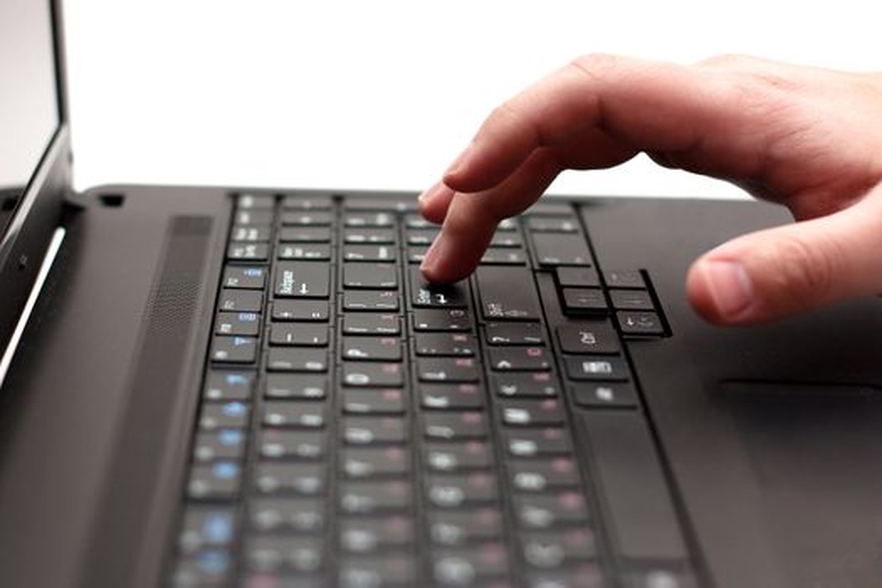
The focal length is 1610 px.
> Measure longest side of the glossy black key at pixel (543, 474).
Around 1.5 cm.
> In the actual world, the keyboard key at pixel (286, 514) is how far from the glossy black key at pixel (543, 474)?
Around 5.6 cm.
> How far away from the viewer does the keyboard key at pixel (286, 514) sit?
Around 33.1 cm.
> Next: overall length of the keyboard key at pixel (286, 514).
Around 1.5 cm.
